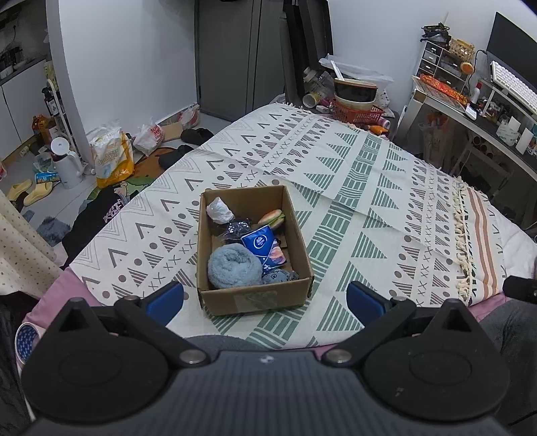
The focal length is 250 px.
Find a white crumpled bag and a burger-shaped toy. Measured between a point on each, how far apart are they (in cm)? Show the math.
White crumpled bag: pixel (219, 210), depth ≈ 42.2 cm
Burger-shaped toy: pixel (273, 218), depth ≈ 44.4 cm
Gap across the image ≈ 9.3 cm
Depth gap = 44.4 - 42.2 = 2.2 cm
Total distance = √(gap across the image² + depth gap²) = √(9.3² + 2.2²) = 9.6 cm
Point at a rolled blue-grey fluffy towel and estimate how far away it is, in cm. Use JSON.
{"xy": [233, 267], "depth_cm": 36.3}
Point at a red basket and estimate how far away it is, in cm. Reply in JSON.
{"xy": [357, 112], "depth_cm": 77.3}
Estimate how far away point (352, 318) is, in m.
0.370
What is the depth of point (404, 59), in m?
0.845
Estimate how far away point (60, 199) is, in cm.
107.5
